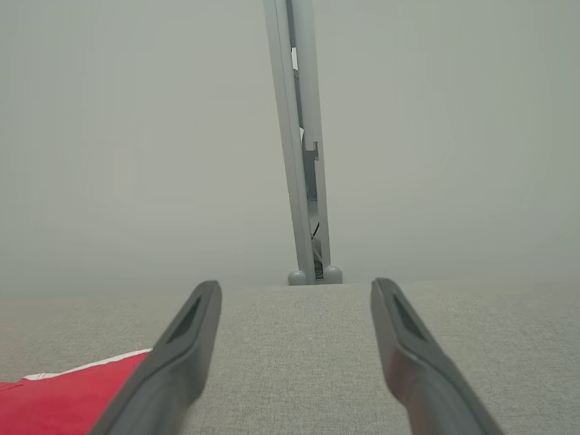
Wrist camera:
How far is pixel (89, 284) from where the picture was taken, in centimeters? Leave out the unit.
84.5
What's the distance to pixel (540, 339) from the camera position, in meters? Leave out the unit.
0.341
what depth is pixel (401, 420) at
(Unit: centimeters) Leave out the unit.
26.7
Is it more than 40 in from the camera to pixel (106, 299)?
no
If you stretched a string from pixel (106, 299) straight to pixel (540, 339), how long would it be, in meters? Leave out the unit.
0.541
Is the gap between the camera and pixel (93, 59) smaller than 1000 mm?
yes
